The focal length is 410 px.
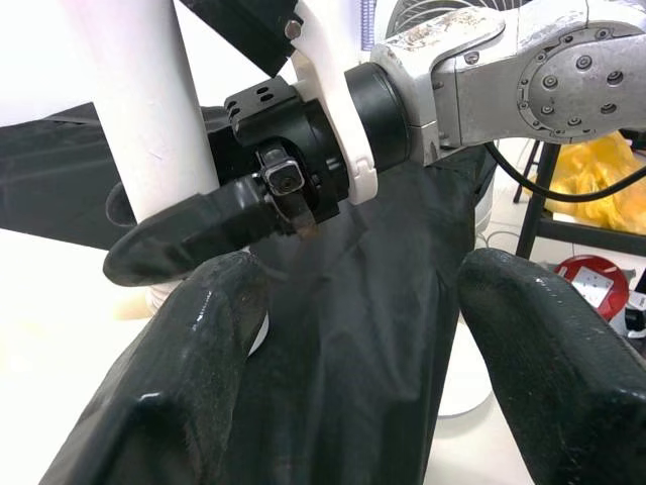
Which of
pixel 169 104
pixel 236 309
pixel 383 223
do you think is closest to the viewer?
pixel 236 309

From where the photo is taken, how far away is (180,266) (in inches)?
5.87

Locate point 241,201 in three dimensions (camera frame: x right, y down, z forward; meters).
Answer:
(-0.030, -0.013, 0.145)

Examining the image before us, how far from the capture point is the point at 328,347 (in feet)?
0.74

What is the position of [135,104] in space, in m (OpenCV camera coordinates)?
(-0.064, -0.045, 0.137)

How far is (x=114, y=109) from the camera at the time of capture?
13.8cm

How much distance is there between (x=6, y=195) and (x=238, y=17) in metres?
0.42

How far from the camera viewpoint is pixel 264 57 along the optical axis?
137mm

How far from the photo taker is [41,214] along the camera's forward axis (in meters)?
0.38

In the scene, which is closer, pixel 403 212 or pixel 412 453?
pixel 412 453

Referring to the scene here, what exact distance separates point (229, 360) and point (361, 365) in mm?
151

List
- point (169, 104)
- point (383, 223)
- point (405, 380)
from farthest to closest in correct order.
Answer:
point (383, 223) > point (405, 380) > point (169, 104)

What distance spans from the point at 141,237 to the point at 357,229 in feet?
0.63

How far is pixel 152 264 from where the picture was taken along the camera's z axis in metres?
0.15

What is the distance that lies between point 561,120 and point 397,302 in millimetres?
130

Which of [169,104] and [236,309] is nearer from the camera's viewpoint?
[236,309]

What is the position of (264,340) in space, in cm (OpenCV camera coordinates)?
(-3.6, 5.7, 23.3)

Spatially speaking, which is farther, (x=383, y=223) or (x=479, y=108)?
(x=383, y=223)

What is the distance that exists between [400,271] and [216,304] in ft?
0.69

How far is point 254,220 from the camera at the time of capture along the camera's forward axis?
14.9cm

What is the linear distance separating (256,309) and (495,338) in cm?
5.2

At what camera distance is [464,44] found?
0.525ft

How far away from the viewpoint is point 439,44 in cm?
16.1
